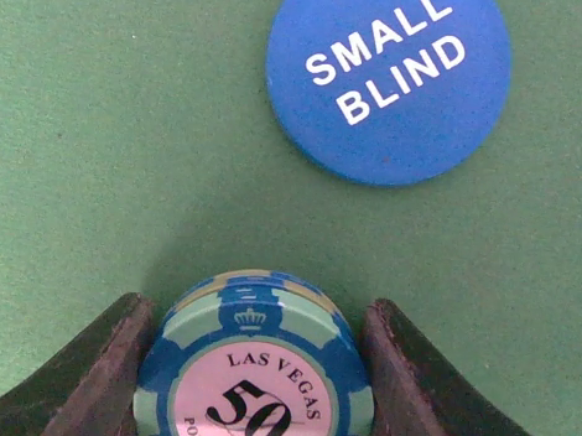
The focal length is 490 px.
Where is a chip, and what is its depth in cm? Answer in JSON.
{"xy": [250, 367], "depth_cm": 7.7}
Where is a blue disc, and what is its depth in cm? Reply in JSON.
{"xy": [389, 53], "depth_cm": 9.5}
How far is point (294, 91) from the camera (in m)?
0.095
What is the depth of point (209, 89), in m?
0.099
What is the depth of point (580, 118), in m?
0.098
